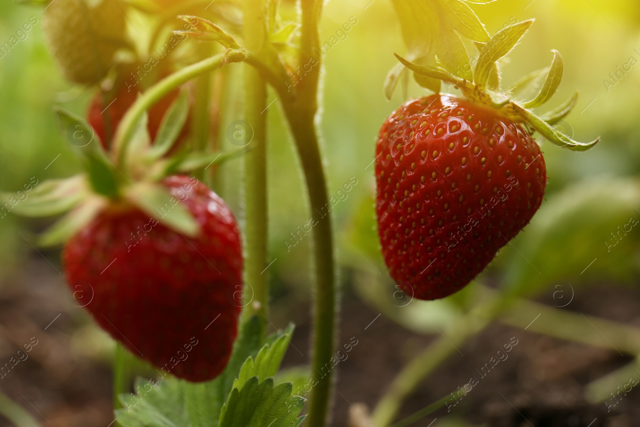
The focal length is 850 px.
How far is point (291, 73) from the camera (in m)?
0.159
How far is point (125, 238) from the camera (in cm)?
14.8
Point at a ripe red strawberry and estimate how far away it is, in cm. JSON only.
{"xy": [453, 191], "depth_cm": 15.0}
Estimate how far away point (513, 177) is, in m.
0.150
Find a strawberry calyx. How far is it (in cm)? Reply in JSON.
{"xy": [121, 174], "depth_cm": 15.0}
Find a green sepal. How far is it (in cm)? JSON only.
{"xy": [89, 153], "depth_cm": 14.0}
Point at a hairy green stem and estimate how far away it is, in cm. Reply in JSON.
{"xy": [163, 91], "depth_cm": 14.7}
